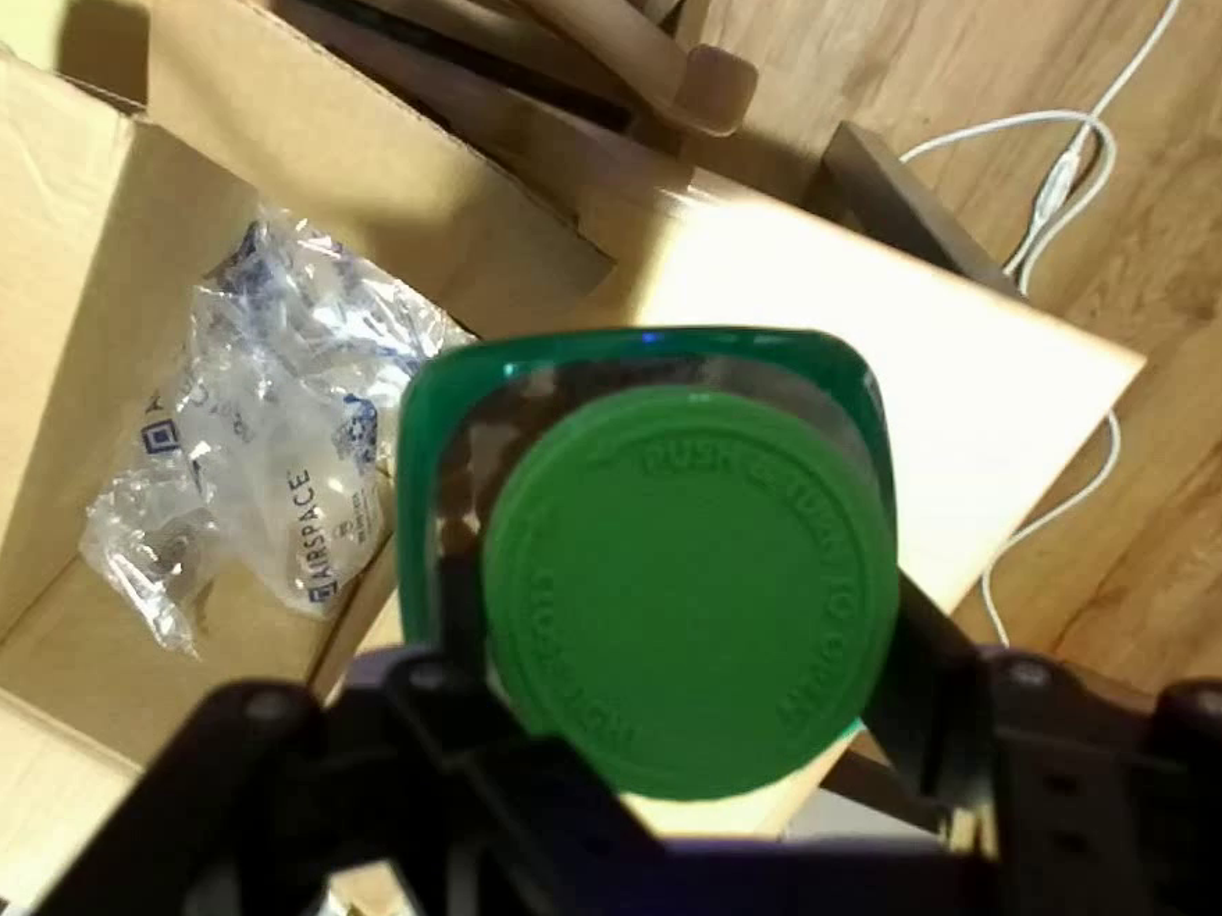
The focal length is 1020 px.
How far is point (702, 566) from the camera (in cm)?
13.8
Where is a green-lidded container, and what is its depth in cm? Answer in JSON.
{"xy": [647, 508], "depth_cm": 13.7}
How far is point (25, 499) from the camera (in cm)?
46.7
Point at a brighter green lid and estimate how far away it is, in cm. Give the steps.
Position in the image: (690, 549)
Endpoints: (484, 546), (887, 641)
Size in pixels = sqrt((887 - 484)**2 + (641 - 546)**2) = 414 px
Real size ~ 5.8 cm
Distance from the camera = focal length * real size / size in pixels = 1020 * 5.8 / 414 = 14.3 cm
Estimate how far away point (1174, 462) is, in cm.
142.0
